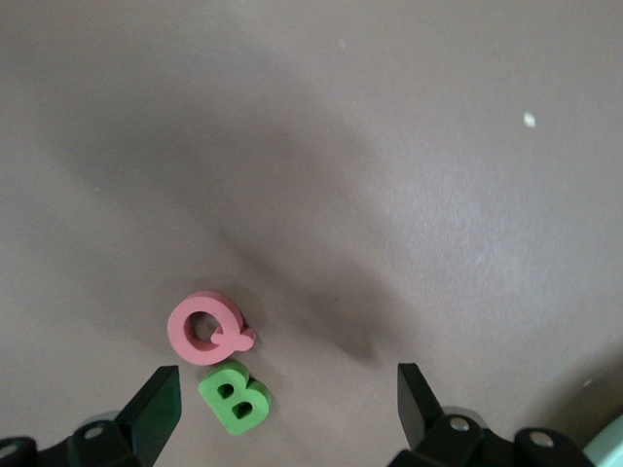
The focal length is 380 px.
[request] In this picture, how far from the camera is pixel (x=216, y=40)? Use cm. Answer in a sentence.
[reply] The distance between the lens and pixel (x=216, y=40) is 15.5 cm.
[request] what is distance between pixel (x=403, y=322) and pixel (x=527, y=294)
Use cm. Answer in a sentence.
[reply] The real-world distance between pixel (x=403, y=322) and pixel (x=527, y=294) is approximately 5.5 cm.
[request] What's the depth of pixel (x=388, y=97) in this frame? Use cm. Answer in a sentence.
[reply] Pixel (x=388, y=97) sits 15.5 cm from the camera.
[request] How far is pixel (x=602, y=197) from where the picture was taken? Use cm. Answer in a sentence.
[reply] Measured from the camera, pixel (x=602, y=197) is 15.6 cm away.
[request] From where this photo was taken, how far away is pixel (x=527, y=294)? Use cm. Answer in a sentence.
[reply] The estimated depth of pixel (x=527, y=294) from the camera is 16.4 cm.
[request] How much distance separates the camera from pixel (x=403, y=322)? Use cm. Answer in a sentence.
[reply] The distance between the lens and pixel (x=403, y=322) is 16.9 cm.
[request] Distance of pixel (x=232, y=138) from the lens? Use cm. Answer in a sentence.
[reply] From the viewpoint of this photo, pixel (x=232, y=138) is 16.0 cm away.
[request] Looking at this photo, what's the depth of pixel (x=188, y=17)? Use cm. Answer in a sentence.
[reply] The distance from the camera to pixel (x=188, y=17) comes out to 15.4 cm.
